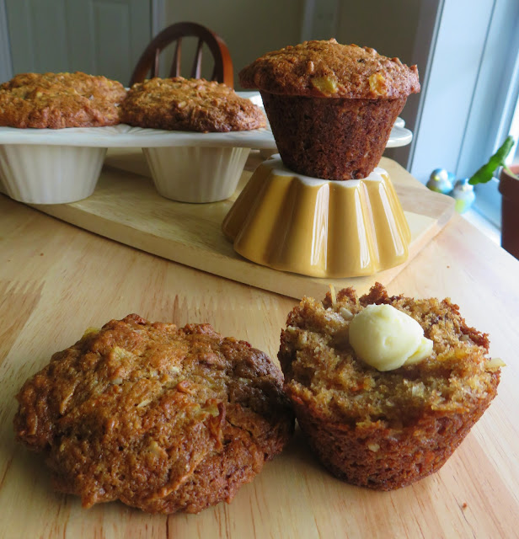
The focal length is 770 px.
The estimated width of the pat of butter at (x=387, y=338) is 3 cm.
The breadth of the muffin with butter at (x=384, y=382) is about 7 cm.
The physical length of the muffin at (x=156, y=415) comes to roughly 10 cm.
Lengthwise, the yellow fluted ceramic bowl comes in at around 9 cm.
